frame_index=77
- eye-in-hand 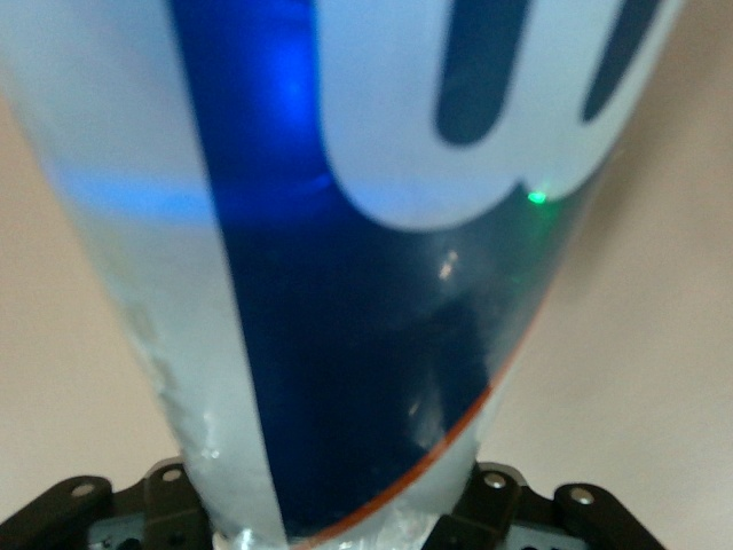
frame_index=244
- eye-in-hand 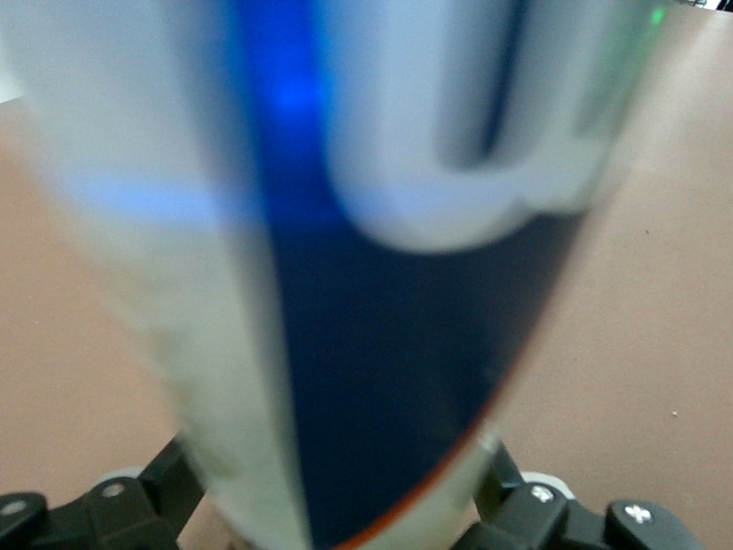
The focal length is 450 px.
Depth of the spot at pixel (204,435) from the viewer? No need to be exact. roughly 14 centimeters
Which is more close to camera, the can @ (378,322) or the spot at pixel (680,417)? the can @ (378,322)
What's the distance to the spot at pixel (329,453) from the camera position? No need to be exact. roughly 14 centimeters
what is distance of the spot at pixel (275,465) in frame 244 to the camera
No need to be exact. roughly 14 centimeters
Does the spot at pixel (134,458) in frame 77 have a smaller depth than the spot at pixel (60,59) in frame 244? nope
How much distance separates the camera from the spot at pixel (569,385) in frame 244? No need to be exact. roughly 22 centimeters
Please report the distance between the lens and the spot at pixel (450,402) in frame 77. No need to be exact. roughly 14 centimeters
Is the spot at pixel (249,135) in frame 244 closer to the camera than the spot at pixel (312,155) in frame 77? nope
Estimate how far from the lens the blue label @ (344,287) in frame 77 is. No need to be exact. roughly 11 centimeters
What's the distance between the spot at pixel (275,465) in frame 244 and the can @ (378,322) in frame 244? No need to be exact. roughly 6 centimeters
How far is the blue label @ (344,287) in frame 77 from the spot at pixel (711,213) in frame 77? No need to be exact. roughly 11 centimeters
